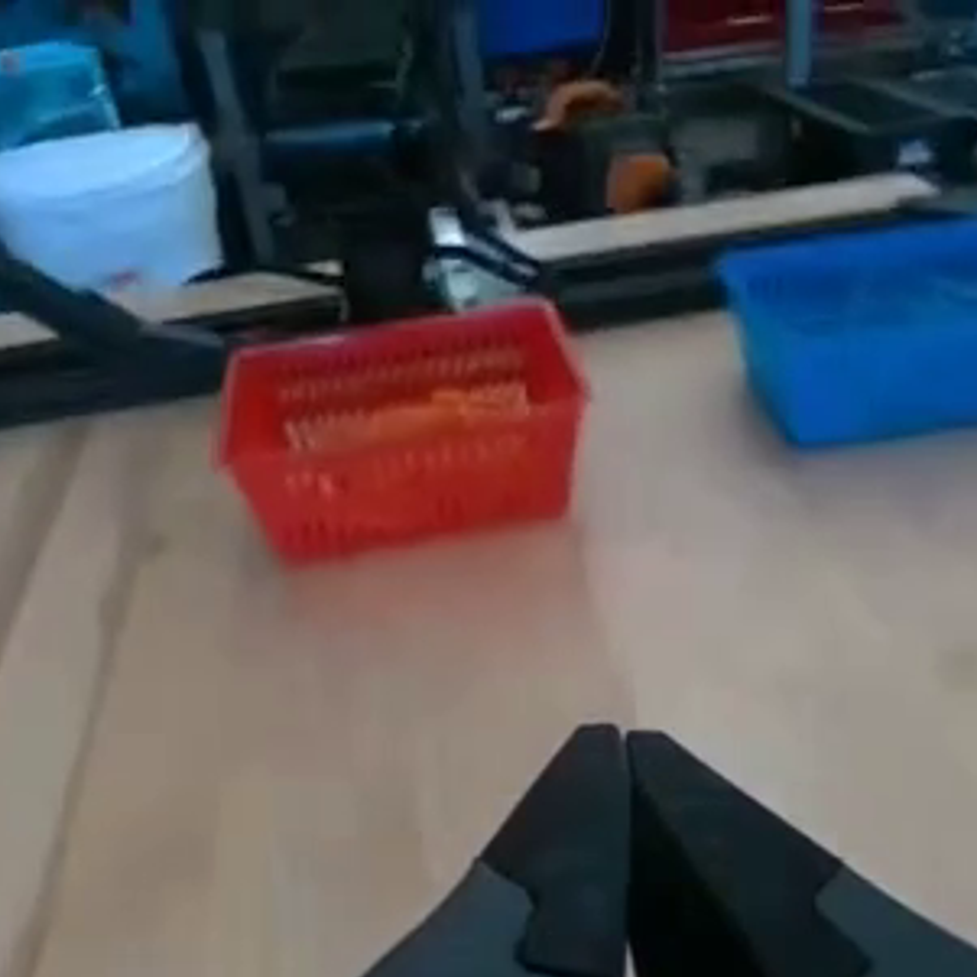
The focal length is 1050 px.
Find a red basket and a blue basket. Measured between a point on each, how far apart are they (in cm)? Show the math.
Red basket: at (413, 384), depth ≈ 51.1 cm
Blue basket: at (926, 287), depth ≈ 53.1 cm
Offset in the image plane ≈ 26.3 cm
Depth offset = 53.1 - 51.1 = 2.0 cm
Straight-line distance = √(offset in the image plane² + depth offset²) = √(26.3² + 2.0²) = 26.4 cm
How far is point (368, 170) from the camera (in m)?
0.526
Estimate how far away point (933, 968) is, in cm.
6.1
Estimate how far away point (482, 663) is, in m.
0.384
